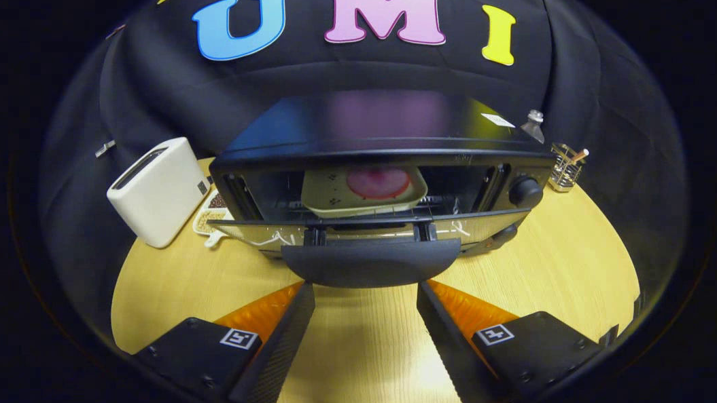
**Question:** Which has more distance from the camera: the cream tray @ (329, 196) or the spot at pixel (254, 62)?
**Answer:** The spot at pixel (254, 62).

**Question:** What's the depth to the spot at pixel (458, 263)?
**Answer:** 27.1cm.

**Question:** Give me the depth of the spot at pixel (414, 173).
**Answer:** 28.5cm.

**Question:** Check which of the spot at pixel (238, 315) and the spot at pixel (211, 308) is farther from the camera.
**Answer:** The spot at pixel (211, 308).

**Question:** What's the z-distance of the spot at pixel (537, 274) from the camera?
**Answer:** 22.9cm.

